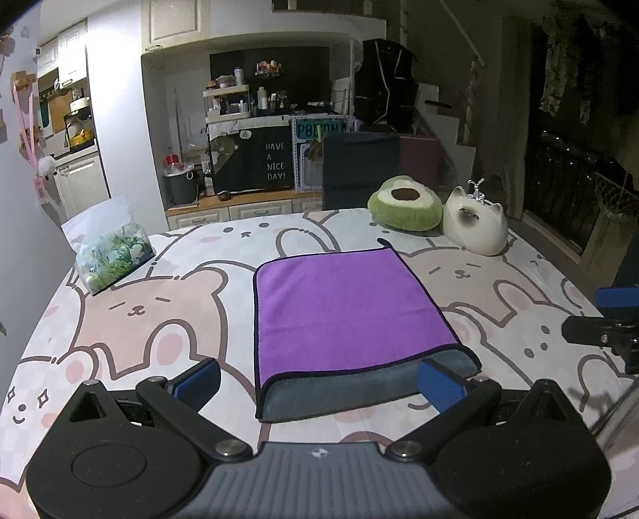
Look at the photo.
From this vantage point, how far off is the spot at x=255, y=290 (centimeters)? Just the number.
50.1
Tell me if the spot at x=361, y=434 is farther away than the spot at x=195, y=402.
yes
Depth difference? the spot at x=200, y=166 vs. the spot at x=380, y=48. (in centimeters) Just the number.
62.3
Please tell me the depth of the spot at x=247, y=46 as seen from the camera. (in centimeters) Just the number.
166.0
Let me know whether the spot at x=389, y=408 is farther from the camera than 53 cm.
no
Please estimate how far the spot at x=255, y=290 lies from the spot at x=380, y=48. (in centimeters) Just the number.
202.3
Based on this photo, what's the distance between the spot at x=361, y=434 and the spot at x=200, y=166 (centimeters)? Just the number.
239.8
